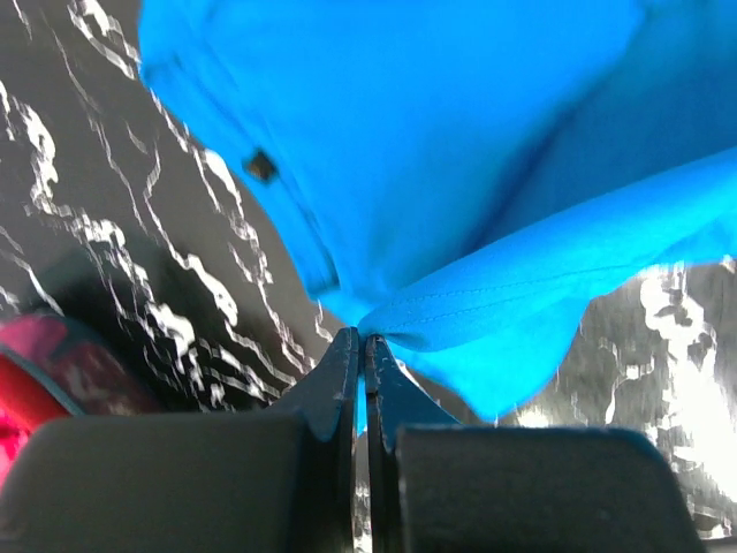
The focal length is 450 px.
More than 13 cm between the camera and point [38, 96]? (Y/N)
Y.

Range to point [1, 130], in centimeters?
~28.5 cm.

Is point [420, 176] located more distant from the camera compared to point [434, 399]? (Y/N)
N.

What's the depth of point [403, 67] in this frame, in centimeters?
~21.0 cm.

What's the distance between point [395, 175] and point [438, 235], in centimeters?
~3.9 cm.

how far away is point [403, 67] from point [434, 399]
Give it in centimeters.
~20.3 cm.

